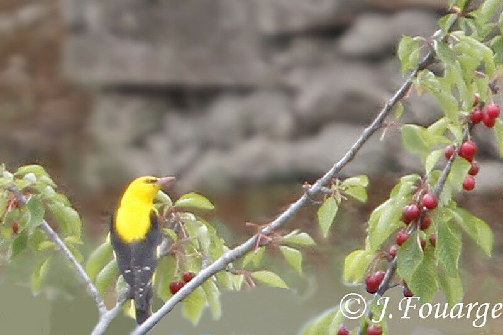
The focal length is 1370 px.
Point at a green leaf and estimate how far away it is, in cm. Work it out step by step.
Location: (424, 278)
Opposite edges: (422, 303), (427, 247)
Apparent span = √((427 − 422)² + (303 − 247)²) = 56 px
Actual span ≈ 7.8 cm
Depth = focal length × actual span / apparent span = 1370 × 7.8 / 56 = 190.8 cm
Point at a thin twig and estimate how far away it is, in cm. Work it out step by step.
Location: (414, 226)
Opposite edges: (359, 334), (468, 128)
Apparent span = √((468 − 359)² + (334 − 128)²) = 233 px
Actual span ≈ 32.6 cm
Depth = focal length × actual span / apparent span = 1370 × 32.6 / 233 = 191.7 cm
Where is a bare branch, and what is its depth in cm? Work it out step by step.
Location: (75, 265)
Opposite edges: (44, 220), (105, 312)
Apparent span = √((105 − 44)² + (312 − 220)²) = 110 px
Actual span ≈ 16.8 cm
Depth = focal length × actual span / apparent span = 1370 × 16.8 / 110 = 209.2 cm
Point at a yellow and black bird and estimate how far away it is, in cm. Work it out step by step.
Location: (139, 239)
Opposite edges: (136, 320), (140, 177)
Apparent span = √((140 − 136)² + (320 − 177)²) = 143 px
Actual span ≈ 22.8 cm
Depth = focal length × actual span / apparent span = 1370 × 22.8 / 143 = 218.4 cm
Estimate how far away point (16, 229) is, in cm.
217.5
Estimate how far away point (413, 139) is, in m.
1.81
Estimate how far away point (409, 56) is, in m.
1.92
